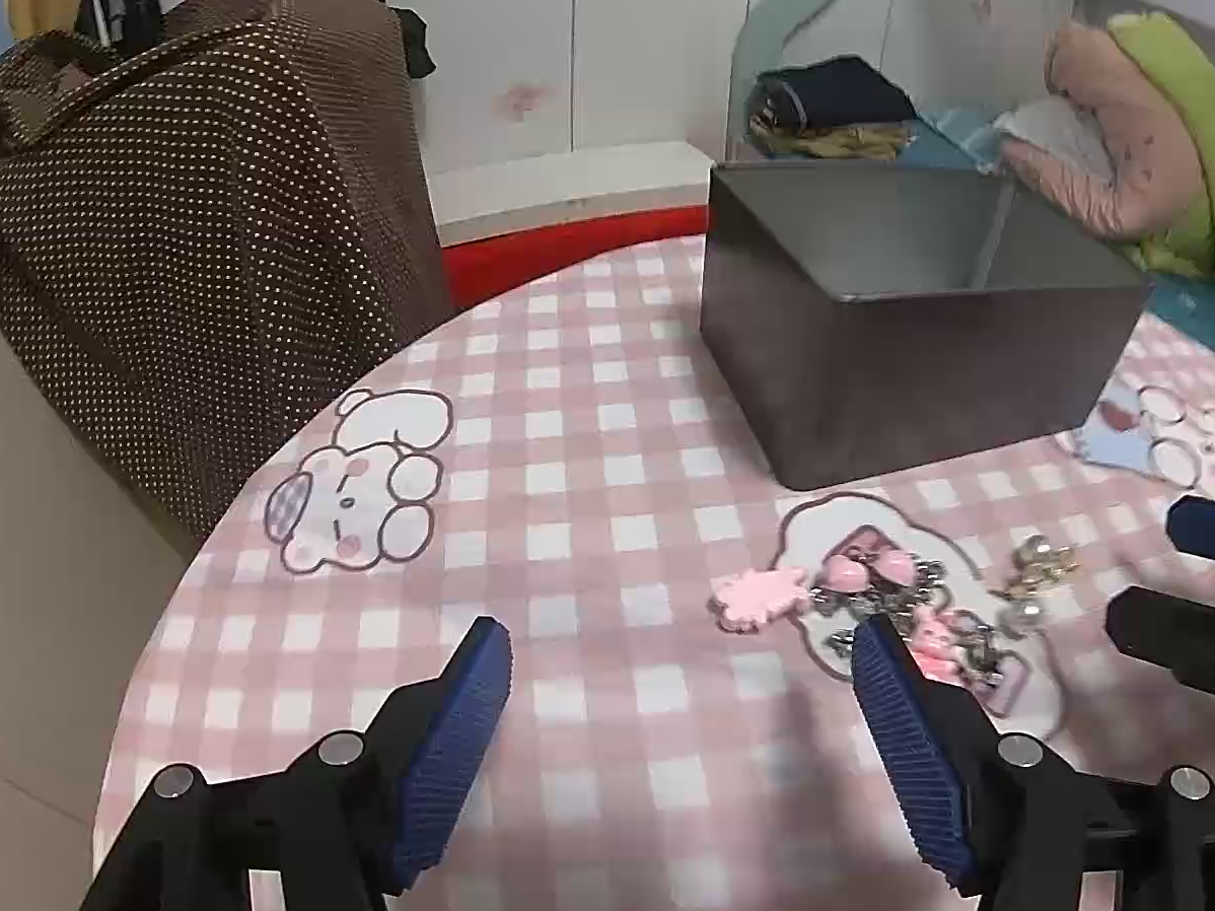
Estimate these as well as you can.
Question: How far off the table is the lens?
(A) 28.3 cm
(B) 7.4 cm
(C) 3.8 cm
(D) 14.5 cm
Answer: D

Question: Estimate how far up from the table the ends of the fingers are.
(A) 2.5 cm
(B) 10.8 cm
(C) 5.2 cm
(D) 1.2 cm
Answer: A

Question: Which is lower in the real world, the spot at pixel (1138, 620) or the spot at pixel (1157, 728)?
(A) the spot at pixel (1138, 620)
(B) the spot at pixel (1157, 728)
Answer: B

